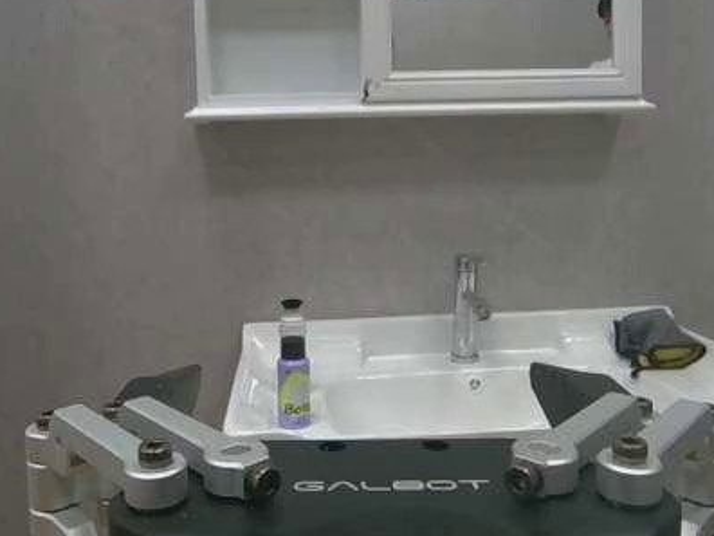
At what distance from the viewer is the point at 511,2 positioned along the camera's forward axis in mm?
1142

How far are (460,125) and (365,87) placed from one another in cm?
21.7

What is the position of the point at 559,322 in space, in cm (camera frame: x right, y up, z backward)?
(36.8, -9.6, -128.4)

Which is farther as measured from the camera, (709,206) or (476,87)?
(709,206)

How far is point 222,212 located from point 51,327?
1.199ft

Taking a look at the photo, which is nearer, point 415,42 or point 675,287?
point 415,42

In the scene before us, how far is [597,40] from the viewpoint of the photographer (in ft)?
3.811

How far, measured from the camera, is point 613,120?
1.252m

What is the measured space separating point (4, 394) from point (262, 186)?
58.9 centimetres

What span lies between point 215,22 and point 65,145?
332 mm

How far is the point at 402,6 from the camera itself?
1118 mm

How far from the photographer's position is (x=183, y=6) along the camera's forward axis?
3.759 ft

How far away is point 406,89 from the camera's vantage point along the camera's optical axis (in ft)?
3.624

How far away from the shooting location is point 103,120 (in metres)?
1.166

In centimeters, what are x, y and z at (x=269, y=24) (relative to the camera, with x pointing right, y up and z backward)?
(-14.8, 41.8, -116.5)

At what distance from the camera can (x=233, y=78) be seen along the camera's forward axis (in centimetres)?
117.6

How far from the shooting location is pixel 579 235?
128.3 cm

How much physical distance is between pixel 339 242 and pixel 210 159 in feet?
0.886

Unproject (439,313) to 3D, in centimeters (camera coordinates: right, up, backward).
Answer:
(15.0, -8.0, -128.2)

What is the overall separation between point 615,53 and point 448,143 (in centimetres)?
31.1
